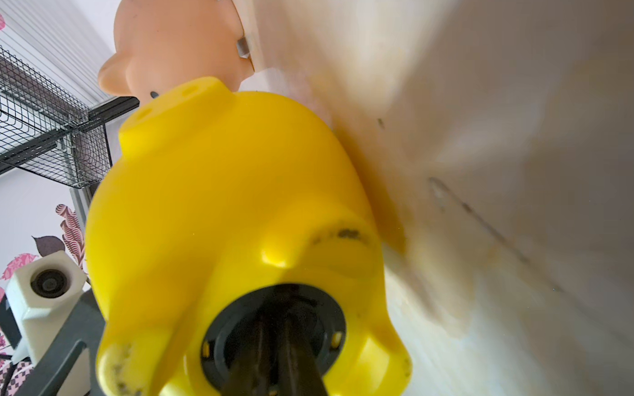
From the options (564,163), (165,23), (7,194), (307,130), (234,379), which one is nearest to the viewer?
(564,163)

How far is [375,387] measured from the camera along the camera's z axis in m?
0.110

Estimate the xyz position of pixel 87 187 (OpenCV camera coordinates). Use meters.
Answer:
(-0.524, -0.021, 0.628)

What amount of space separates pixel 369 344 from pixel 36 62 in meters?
0.726

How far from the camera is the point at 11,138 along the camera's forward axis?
1.825 ft

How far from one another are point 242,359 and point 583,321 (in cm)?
6.5

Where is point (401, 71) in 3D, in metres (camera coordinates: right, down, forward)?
(0.017, -0.025, 0.064)

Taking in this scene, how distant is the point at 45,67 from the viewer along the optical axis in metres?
0.507

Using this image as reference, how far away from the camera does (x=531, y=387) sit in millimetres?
79

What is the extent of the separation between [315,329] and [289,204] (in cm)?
3.7

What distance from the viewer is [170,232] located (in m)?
0.079

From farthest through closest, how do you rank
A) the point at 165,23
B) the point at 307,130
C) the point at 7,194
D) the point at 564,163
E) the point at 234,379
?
the point at 7,194 → the point at 165,23 → the point at 307,130 → the point at 234,379 → the point at 564,163

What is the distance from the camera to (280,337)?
0.289 ft

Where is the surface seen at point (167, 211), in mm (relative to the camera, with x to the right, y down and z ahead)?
(-42, 3, 80)

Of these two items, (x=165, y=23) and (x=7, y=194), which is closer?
(x=165, y=23)

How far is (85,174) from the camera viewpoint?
0.630 metres

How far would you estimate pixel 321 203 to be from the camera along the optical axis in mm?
86

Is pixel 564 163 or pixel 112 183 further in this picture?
pixel 112 183

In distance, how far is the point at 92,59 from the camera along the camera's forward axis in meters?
0.544

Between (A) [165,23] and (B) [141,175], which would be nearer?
(B) [141,175]

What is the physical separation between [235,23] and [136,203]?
0.185m

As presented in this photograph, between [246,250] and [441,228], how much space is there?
4.9 centimetres

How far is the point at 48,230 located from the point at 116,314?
0.795m
